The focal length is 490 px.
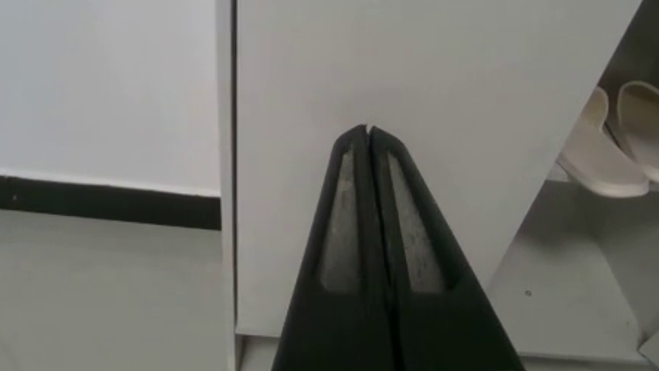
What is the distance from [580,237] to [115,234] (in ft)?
2.112

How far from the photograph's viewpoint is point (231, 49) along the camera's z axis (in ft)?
0.884

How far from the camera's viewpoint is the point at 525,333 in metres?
0.535

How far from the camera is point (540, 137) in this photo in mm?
317

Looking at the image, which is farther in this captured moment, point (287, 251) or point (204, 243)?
point (204, 243)

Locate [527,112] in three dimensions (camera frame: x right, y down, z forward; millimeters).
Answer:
(123, -46, 304)

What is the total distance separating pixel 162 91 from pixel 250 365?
342mm

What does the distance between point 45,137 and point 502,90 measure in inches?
23.19

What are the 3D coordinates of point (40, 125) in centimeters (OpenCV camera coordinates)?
(-37.2, -7.7, 62.6)

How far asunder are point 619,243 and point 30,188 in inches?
30.77

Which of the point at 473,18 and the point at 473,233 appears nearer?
the point at 473,18

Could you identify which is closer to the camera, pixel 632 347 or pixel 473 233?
pixel 473 233

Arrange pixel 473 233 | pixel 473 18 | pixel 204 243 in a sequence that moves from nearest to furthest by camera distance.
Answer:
pixel 473 18 → pixel 473 233 → pixel 204 243

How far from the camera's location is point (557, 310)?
22.00 inches

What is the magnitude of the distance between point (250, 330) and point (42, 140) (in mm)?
402

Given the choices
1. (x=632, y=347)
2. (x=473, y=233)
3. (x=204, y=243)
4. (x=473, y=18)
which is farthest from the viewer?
(x=204, y=243)

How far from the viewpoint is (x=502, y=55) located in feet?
0.906

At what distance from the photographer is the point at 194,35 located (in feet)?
1.768

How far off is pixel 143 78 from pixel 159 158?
0.122 m

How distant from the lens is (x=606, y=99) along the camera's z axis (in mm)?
460

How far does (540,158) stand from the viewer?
329 mm

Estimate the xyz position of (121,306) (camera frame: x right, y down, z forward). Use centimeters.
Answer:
(-26.8, 15.4, 63.5)

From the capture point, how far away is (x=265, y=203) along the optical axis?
0.351 meters
